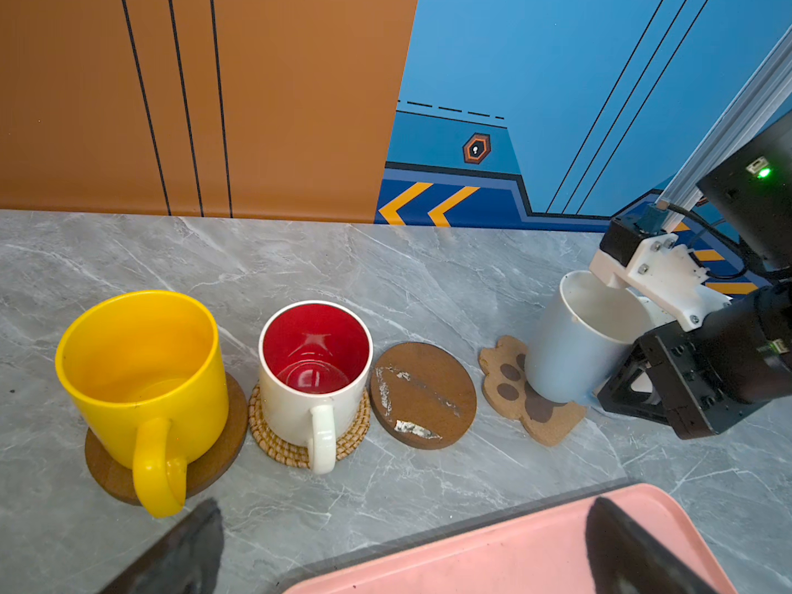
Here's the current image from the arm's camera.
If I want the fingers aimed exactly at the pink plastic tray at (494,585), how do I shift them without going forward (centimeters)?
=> right: 6.9 centimetres, then down: 21.4 centimetres
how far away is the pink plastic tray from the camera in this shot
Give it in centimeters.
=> 28.2 centimetres
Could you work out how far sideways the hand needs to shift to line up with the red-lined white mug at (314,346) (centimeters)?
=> left: 7.7 centimetres
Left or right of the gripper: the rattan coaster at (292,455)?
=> left
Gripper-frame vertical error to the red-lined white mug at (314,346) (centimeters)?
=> down: 8.7 centimetres
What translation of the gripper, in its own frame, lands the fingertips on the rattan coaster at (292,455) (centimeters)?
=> left: 9.0 centimetres, then down: 14.8 centimetres, then forward: 16.2 centimetres
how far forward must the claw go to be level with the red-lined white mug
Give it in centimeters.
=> 22.0 centimetres
